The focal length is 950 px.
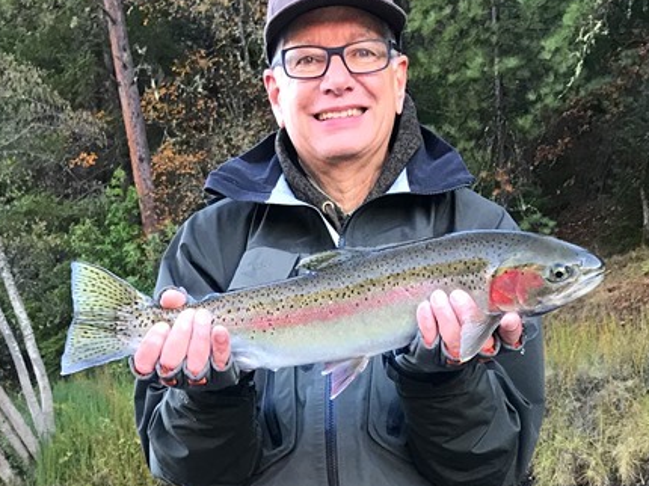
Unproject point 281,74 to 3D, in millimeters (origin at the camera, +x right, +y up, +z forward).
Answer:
(-137, 535, 3006)

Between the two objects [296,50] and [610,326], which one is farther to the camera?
[610,326]

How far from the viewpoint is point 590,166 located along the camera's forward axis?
926 inches

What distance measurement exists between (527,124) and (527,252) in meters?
16.1

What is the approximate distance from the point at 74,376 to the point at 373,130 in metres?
16.7

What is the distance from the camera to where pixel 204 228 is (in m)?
3.01

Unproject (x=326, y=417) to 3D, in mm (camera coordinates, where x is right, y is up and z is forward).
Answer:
(7, -492, 2691)

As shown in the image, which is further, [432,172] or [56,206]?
[56,206]

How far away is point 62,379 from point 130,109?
21.8 feet

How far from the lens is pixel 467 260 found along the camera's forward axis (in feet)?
9.28

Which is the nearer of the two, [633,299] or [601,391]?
[601,391]

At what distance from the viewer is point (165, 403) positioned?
2.76 m

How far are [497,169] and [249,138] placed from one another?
5.27 metres

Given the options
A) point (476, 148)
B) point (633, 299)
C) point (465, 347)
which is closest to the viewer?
point (465, 347)

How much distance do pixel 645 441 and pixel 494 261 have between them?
8.12 m

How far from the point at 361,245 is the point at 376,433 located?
60 cm

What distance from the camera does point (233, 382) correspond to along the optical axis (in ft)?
8.63

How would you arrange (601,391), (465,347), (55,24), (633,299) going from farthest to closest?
(55,24) > (633,299) > (601,391) > (465,347)

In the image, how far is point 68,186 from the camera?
80.5ft

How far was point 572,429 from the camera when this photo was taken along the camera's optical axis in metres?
11.0

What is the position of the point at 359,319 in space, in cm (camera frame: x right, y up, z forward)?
(11, -23, 290)

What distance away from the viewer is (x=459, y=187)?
2.96 m

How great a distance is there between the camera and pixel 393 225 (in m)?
2.99
